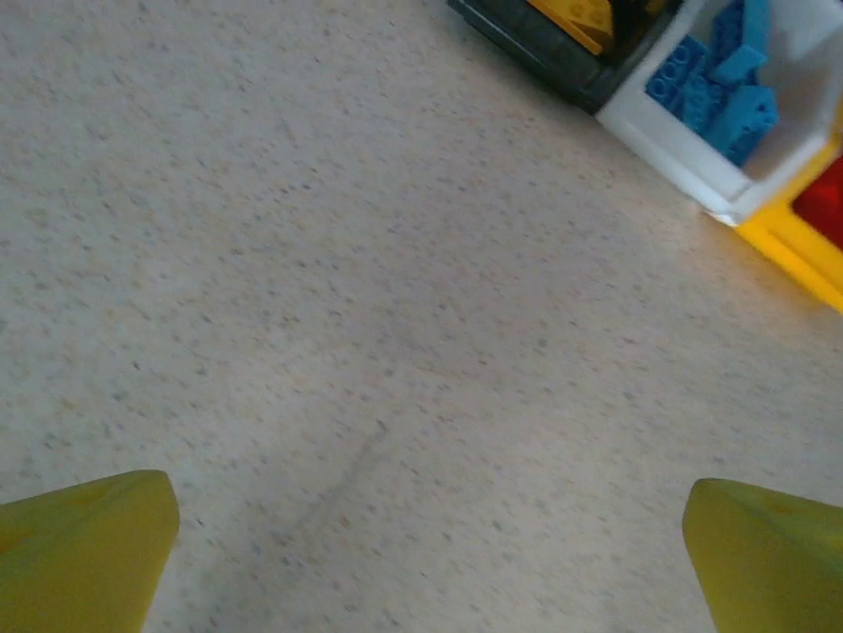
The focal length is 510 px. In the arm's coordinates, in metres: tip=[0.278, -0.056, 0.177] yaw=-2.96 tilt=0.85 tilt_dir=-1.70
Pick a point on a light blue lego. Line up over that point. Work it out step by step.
Light blue lego: pixel (742, 25)
Going straight down, the gripper lands at: (315, 493)
Error right in the image ≈ 0.273 m
Error up in the image ≈ 0.318 m
Image right, in the arm's axes = (cos(yaw), sin(yaw)) = (cos(-2.96), sin(-2.96)) = (-0.984, -0.181)
Image up, in the arm's axes = (-sin(yaw), cos(yaw)) = (0.181, -0.984)
Move = error right × image right + error up × image up = 0.273 × (-0.984, -0.181) + 0.318 × (0.181, -0.984) = (-0.211, -0.362) m
Goal = tip + move = (0.278, -0.056) + (-0.211, -0.362) = (0.067, -0.418) m
Distance to move = √((-0.211)² + (-0.362)²) = 0.419 m
Lined up already (within 0.02 m)? 0.419 ≥ 0.02, so no
